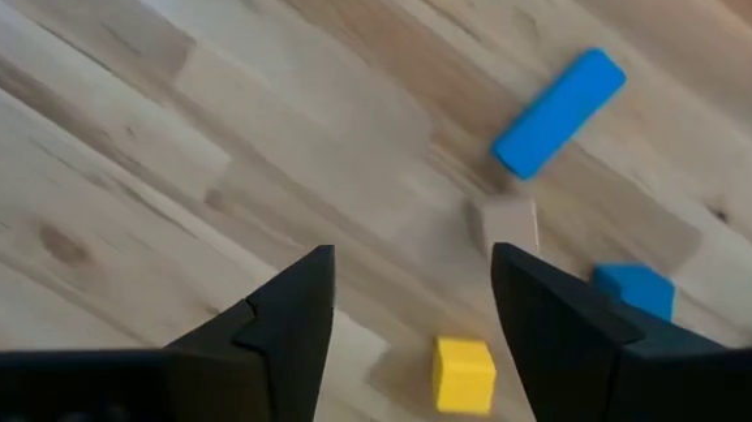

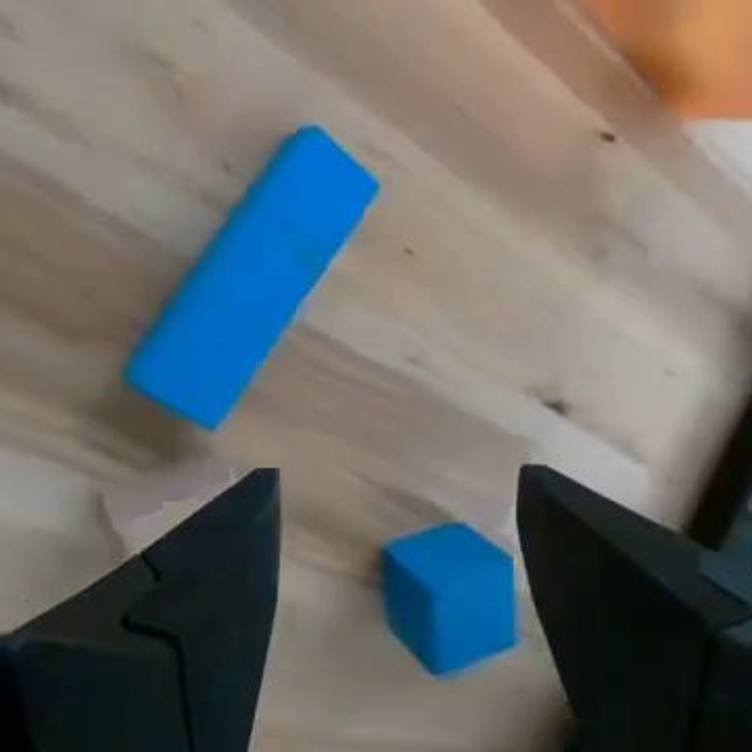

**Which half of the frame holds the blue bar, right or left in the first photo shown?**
right

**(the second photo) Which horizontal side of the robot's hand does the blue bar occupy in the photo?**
left

